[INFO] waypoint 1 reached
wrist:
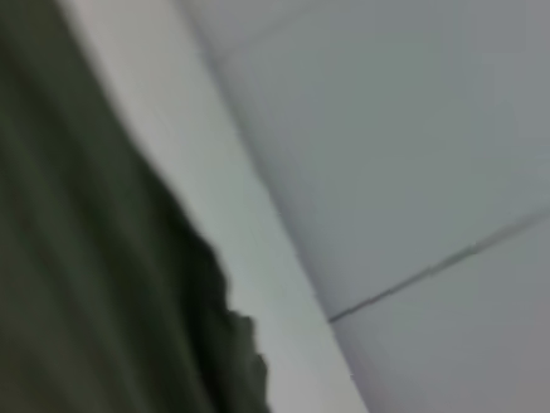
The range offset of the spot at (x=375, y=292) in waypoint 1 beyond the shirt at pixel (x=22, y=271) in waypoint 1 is 567 mm.
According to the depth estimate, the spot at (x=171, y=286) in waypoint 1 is 449 mm from the camera.
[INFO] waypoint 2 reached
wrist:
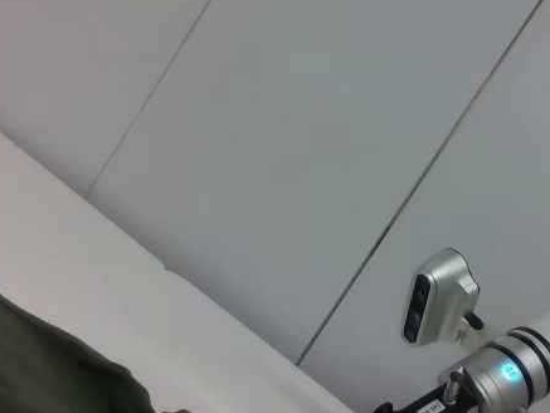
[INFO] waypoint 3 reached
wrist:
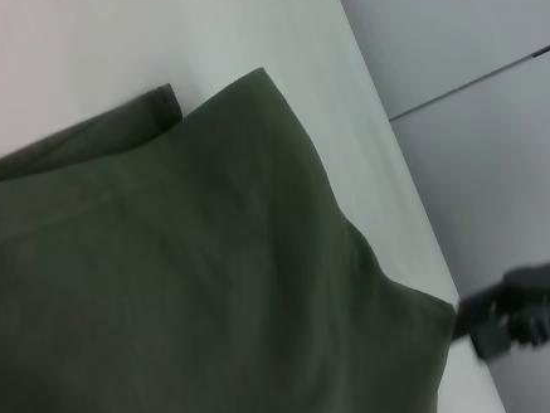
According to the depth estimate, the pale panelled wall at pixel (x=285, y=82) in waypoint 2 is 969 mm from the camera.
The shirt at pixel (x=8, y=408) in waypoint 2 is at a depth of 434 mm.
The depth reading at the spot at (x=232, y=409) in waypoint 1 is 408 mm.
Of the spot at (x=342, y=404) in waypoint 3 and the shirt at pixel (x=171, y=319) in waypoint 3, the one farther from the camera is the spot at (x=342, y=404) in waypoint 3.
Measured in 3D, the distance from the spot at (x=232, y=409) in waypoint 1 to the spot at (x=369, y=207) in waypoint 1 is 525 mm.
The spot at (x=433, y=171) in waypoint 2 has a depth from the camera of 899 mm.
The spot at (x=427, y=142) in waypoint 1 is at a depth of 897 mm.
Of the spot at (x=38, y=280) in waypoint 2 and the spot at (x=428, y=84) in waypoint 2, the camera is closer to the spot at (x=38, y=280) in waypoint 2.
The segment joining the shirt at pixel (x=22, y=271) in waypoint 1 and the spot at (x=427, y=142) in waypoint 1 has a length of 651 mm.
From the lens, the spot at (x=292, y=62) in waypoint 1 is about 964 mm away.
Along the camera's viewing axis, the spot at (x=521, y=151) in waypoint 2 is 870 mm out.
